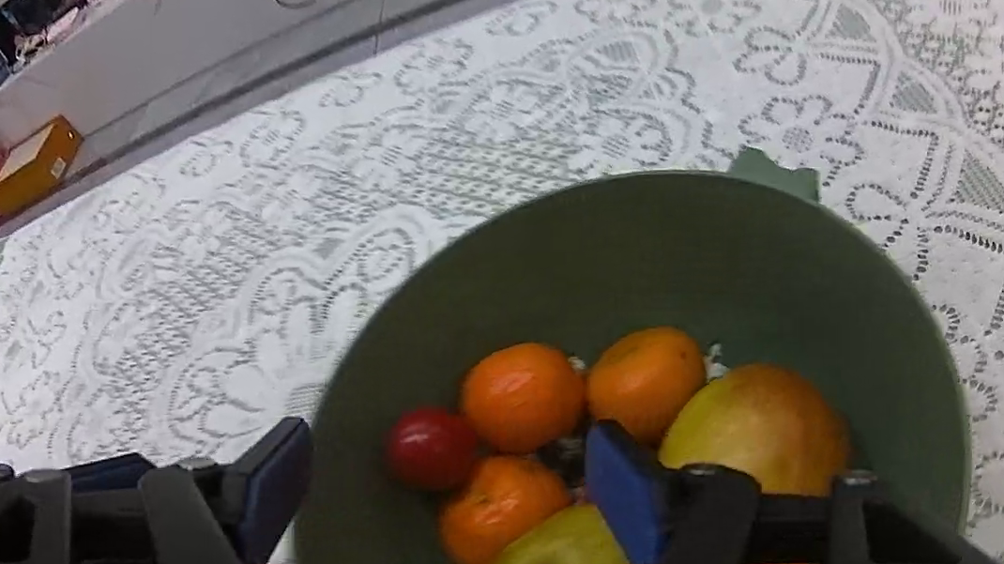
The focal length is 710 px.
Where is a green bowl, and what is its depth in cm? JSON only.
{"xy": [735, 258], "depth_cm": 23.0}
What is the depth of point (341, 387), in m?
0.23
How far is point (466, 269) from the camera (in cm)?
25.5
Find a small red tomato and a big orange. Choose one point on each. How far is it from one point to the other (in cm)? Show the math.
Small red tomato: pixel (433, 445), depth ≈ 23.0 cm
Big orange: pixel (646, 377), depth ≈ 23.3 cm
Offset in the image plane ≈ 7.6 cm
Depth offset = 23.3 − 23.0 = 0.3 cm
Total distance = √(offset in the image plane² + depth offset²) = √(7.6² + 0.3²) = 7.6 cm
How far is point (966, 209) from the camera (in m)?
0.25
